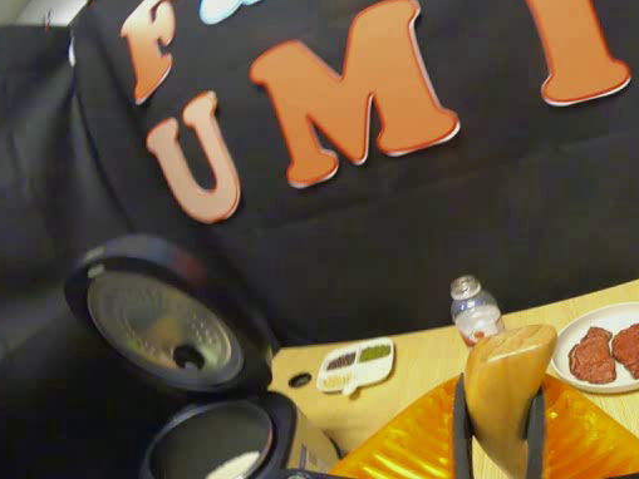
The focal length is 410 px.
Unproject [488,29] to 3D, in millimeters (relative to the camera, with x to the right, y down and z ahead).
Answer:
(257, -408, 551)

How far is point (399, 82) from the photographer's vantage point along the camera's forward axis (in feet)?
2.145

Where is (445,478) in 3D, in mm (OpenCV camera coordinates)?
(21, 64, 76)

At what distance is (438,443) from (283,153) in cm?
77.6

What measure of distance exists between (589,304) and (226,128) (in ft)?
2.765

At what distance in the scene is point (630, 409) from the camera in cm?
33.1

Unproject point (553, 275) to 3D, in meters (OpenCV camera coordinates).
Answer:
(0.439, 0.088, 0.673)

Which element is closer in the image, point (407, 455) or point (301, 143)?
point (407, 455)

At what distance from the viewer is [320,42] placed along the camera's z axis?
27.25 inches

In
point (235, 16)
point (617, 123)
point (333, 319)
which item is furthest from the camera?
point (333, 319)

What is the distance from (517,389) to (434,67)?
0.662 m

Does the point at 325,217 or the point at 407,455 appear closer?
the point at 407,455

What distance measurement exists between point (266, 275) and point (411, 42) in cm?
66.3

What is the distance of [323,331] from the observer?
3.210 feet

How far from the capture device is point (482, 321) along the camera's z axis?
486 millimetres

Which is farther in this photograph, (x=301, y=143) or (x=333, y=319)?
(x=333, y=319)

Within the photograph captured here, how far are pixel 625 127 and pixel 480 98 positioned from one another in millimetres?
269

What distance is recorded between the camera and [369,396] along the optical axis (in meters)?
0.657

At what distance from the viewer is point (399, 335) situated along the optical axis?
0.825 meters

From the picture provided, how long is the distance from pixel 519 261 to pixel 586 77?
41.5 centimetres

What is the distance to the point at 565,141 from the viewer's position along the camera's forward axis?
0.567 metres

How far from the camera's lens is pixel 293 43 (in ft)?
2.337

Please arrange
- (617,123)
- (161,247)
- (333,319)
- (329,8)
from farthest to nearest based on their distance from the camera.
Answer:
(333,319)
(329,8)
(617,123)
(161,247)
